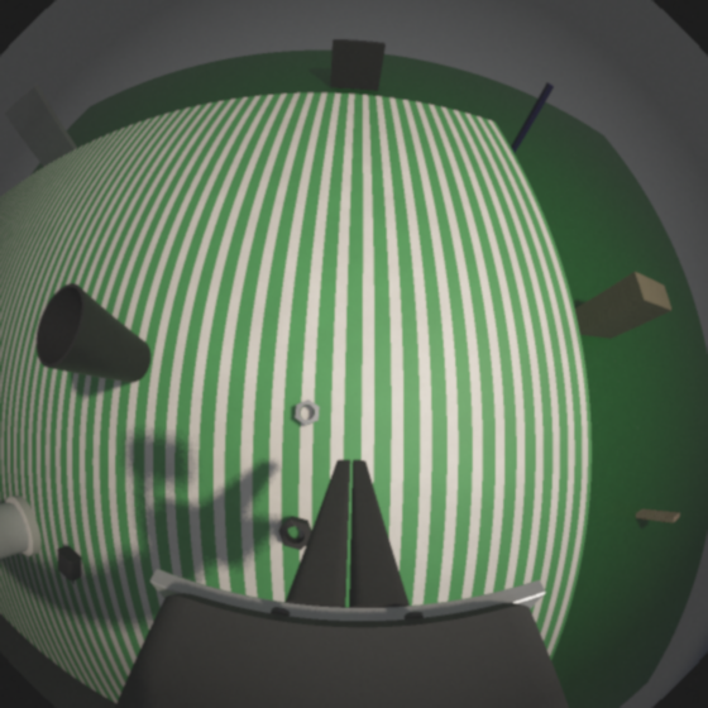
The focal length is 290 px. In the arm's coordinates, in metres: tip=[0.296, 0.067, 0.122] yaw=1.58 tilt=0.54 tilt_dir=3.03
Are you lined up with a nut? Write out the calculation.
Nut: at (301, 406)
Where the gripper would land: (343, 448)
Gap right in the image ≈ -0.037 m
Gap up in the image ≈ 0.034 m
Image right, in the arm's axes = (cos(yaw), sin(yaw)) = (cos(1.58), sin(1.58)) = (-0.009, 1.000)
Image up, in the arm's axes = (-sin(yaw), cos(yaw)) = (-1.000, -0.009)
Move = gap right × image right + gap up × image up = -0.037 × (-0.009, 1.000) + 0.034 × (-1.000, -0.009) = (-0.034, -0.037) m
New position = tip + move = (0.296, 0.067) + (-0.034, -0.037) = (0.262, 0.030) m
Distance to move = √((-0.034)² + (-0.037)²) = 0.050 m
Lined up (within 0.02 m)? 0.050 ≥ 0.02, so no
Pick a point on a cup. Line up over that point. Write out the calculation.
Cup: at (92, 340)
Where the gripper would land: (343, 448)
Gap right in the image ≈ -0.193 m
Gap up in the image ≈ 0.059 m
Image right, in the arm's axes = (cos(yaw), sin(yaw)) = (cos(1.58), sin(1.58)) = (-0.009, 1.000)
Image up, in the arm's axes = (-sin(yaw), cos(yaw)) = (-1.000, -0.009)
Move = gap right × image right + gap up × image up = -0.193 × (-0.009, 1.000) + 0.059 × (-1.000, -0.009) = (-0.057, -0.194) m
New position = tip + move = (0.296, 0.067) + (-0.057, -0.194) = (0.239, -0.127) m
Distance to move = √((-0.057)² + (-0.194)²) = 0.202 m
Already lined up (within 0.02 m)? 0.202 ≥ 0.02, so no
